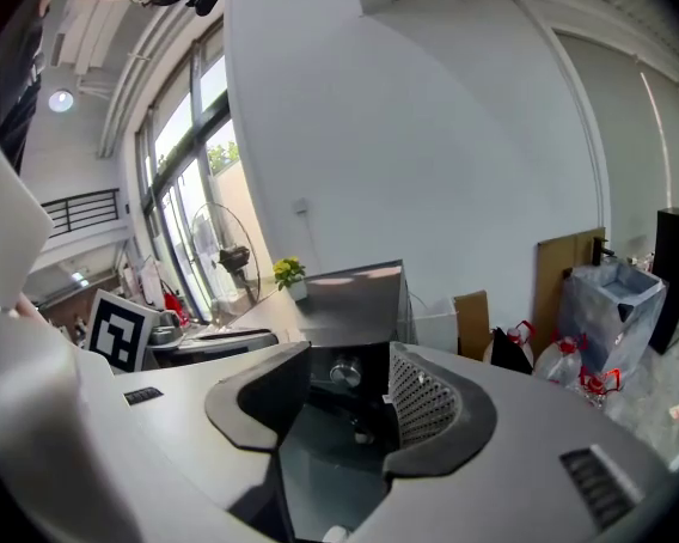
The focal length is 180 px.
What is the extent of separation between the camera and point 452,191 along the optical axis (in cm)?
78.2

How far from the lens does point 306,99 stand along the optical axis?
0.831 m

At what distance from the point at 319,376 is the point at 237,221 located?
5.792 ft

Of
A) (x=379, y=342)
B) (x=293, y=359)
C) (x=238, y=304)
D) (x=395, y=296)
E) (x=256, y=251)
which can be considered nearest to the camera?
(x=293, y=359)

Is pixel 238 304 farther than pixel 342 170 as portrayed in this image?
Yes

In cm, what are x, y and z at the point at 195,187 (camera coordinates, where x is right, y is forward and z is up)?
(-180.3, 177.4, 100.6)

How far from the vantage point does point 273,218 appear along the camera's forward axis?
3.921 feet

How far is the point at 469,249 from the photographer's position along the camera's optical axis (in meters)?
0.850

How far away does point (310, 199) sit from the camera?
3.479 feet

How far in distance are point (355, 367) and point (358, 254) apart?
81.0 cm

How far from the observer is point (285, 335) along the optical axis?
0.438 m

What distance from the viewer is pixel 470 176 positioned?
721 mm

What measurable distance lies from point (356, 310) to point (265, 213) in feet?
3.493

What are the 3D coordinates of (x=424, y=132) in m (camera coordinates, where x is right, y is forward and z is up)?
(0.437, 0.718, 0.713)

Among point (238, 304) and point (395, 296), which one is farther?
point (238, 304)

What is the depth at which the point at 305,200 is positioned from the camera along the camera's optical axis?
107.2 cm

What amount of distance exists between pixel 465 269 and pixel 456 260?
3.31 inches

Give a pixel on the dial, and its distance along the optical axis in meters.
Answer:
[342, 372], 0.334 meters
